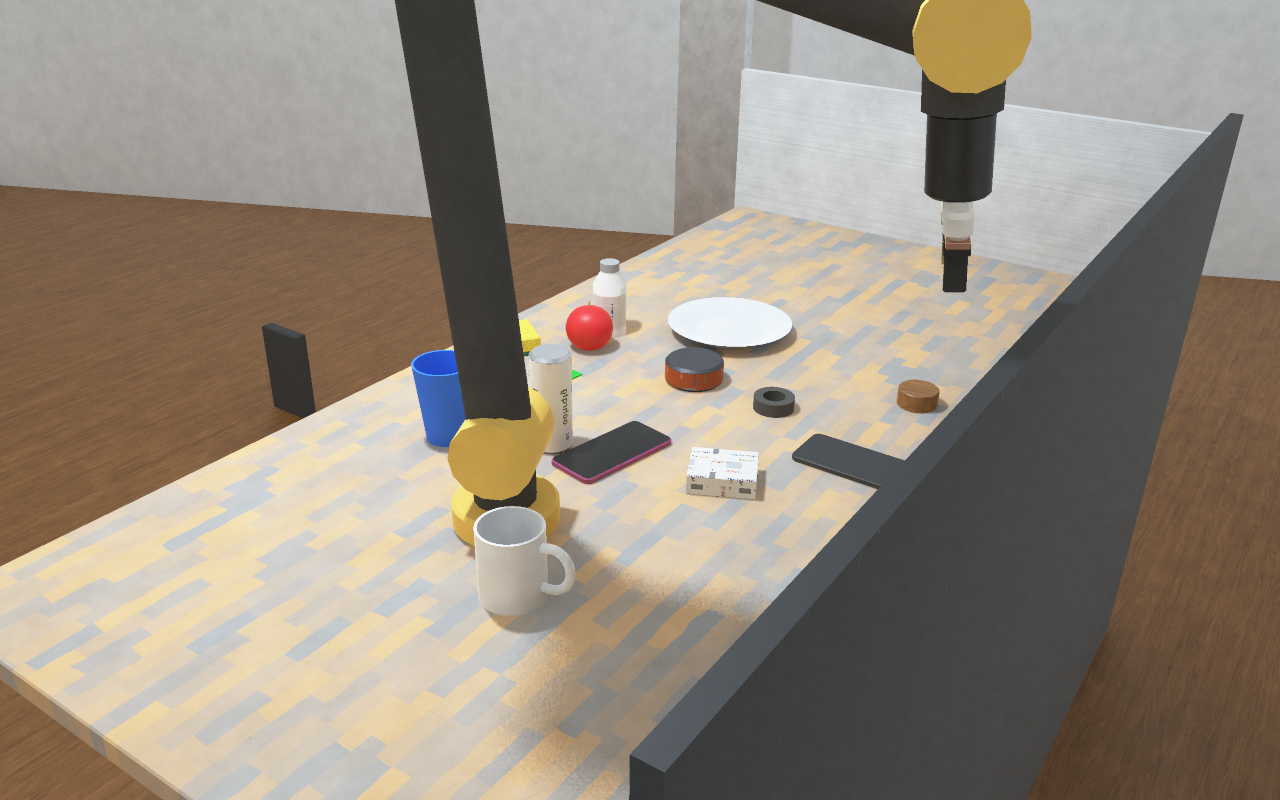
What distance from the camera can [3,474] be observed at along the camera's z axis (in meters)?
2.718

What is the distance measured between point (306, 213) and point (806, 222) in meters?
2.922

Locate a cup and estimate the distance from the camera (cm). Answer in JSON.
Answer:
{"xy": [439, 395], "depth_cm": 137.4}

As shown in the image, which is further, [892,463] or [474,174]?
[892,463]

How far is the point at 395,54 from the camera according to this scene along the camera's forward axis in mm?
4266

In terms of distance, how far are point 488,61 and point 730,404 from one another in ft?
10.036

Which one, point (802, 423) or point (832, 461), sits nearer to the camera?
point (832, 461)

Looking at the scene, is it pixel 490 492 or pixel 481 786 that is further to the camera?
pixel 490 492

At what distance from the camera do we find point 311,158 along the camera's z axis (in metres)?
4.531

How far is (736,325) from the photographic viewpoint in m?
1.769

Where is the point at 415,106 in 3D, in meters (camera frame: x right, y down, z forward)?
(-0.212, -0.277, 1.036)

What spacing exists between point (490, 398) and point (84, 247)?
3.640m

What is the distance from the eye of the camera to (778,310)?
1.783m

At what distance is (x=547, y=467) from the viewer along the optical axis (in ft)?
4.515

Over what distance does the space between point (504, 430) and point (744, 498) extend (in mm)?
326

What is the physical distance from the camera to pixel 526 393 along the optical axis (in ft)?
3.879

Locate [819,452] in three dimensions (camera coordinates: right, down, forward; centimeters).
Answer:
(22.9, 6.7, 140.2)

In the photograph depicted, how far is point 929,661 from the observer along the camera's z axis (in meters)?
0.932
